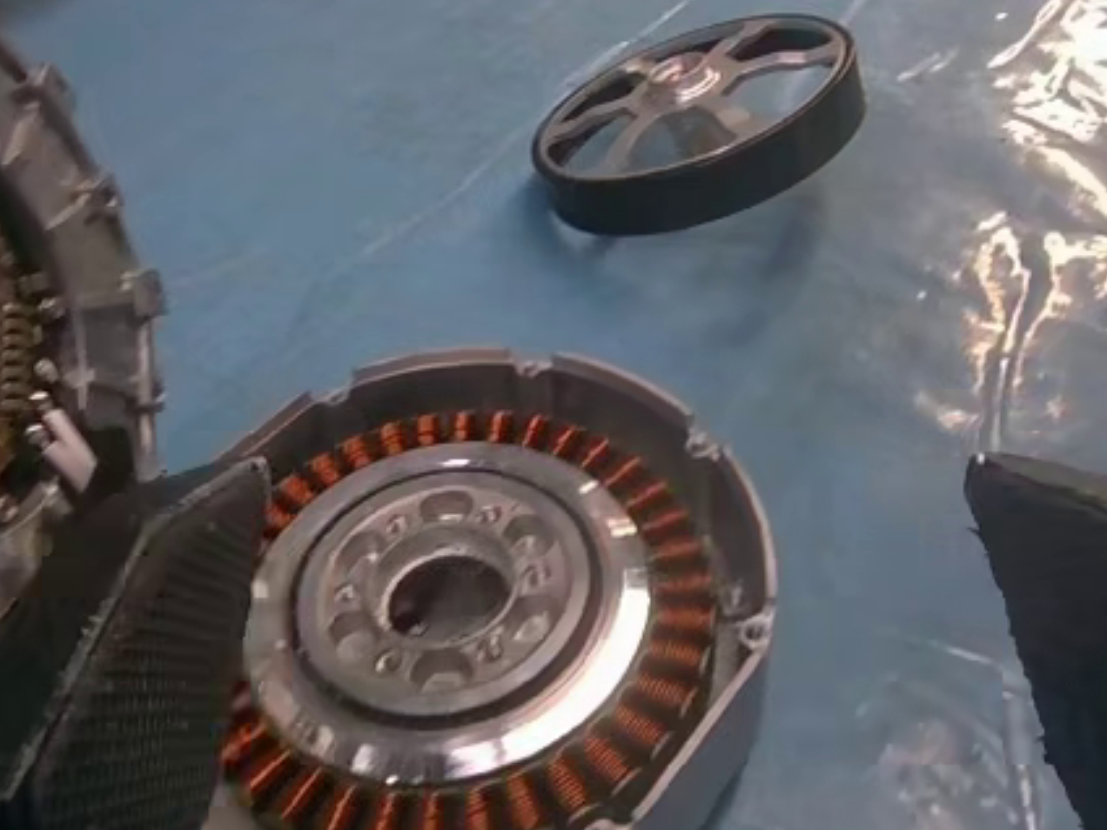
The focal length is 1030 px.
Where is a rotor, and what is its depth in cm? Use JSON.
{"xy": [685, 194], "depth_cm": 23.4}
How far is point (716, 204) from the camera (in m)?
0.234
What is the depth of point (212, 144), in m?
0.325
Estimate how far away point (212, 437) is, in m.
0.225
